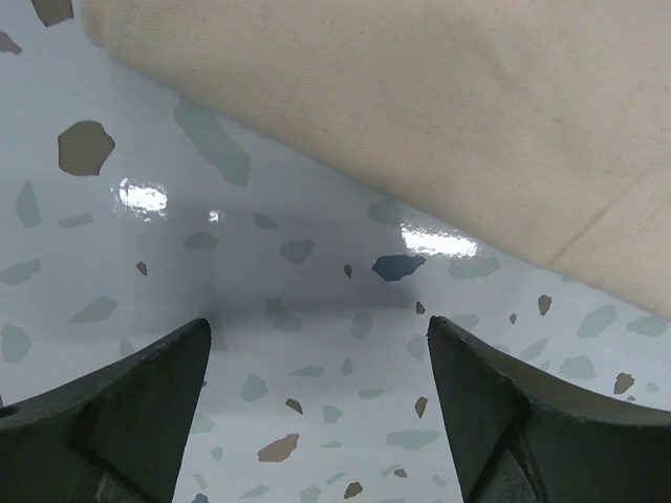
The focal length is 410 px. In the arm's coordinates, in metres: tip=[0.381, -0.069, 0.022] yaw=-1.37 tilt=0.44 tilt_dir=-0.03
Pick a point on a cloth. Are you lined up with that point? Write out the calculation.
Cloth: at (514, 117)
Where the gripper would land: (317, 308)
Gap right in the image ≈ 0.066 m
Gap up in the image ≈ 0.070 m
Image right, in the arm's axes = (cos(yaw), sin(yaw)) = (cos(-1.37), sin(-1.37)) = (0.199, -0.980)
Image up, in the arm's axes = (-sin(yaw), cos(yaw)) = (0.980, 0.199)
Move = gap right × image right + gap up × image up = 0.066 × (0.199, -0.980) + 0.070 × (0.980, 0.199) = (0.082, -0.051) m
New position = tip + move = (0.381, -0.069) + (0.082, -0.051) = (0.463, -0.120) m
Length of the move = √(0.082² + (-0.051)²) = 0.097 m
Lined up (within 0.02 m)? 0.097 ≥ 0.02, so no
